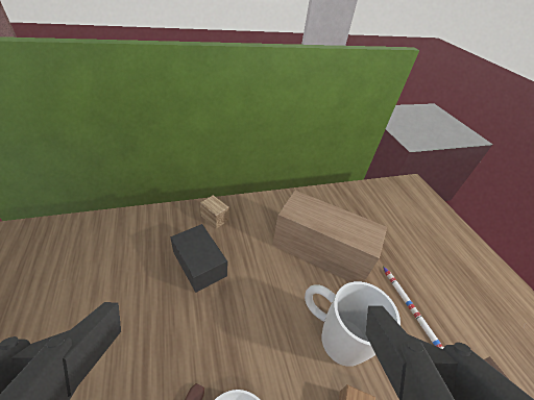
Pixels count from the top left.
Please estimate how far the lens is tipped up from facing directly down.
Around 46°
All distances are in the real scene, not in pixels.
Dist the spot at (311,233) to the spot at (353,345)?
Around 15cm
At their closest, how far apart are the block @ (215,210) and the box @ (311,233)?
Around 9cm
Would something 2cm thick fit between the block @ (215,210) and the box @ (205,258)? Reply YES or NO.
YES
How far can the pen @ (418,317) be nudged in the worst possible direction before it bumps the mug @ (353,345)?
Around 8cm
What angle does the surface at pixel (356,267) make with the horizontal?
Around 90°
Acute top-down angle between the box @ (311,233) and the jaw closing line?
Around 26°
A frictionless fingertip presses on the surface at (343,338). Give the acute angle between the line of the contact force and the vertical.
Around 90°
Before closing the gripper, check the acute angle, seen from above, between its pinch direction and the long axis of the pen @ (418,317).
Around 71°
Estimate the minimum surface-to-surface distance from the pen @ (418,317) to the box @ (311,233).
Around 2cm
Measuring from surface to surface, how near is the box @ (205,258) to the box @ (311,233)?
Around 9cm
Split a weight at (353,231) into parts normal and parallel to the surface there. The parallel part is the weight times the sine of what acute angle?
Around 0°
